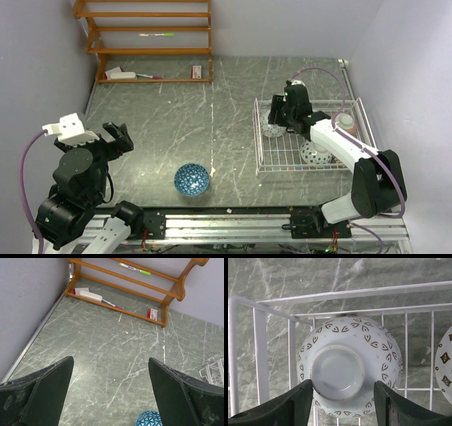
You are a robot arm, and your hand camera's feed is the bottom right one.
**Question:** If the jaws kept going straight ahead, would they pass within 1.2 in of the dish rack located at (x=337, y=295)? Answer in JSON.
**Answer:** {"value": false}

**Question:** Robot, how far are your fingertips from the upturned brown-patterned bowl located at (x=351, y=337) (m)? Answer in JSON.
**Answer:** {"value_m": 0.039}

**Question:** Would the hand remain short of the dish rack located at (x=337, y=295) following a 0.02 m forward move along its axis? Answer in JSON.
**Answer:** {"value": true}

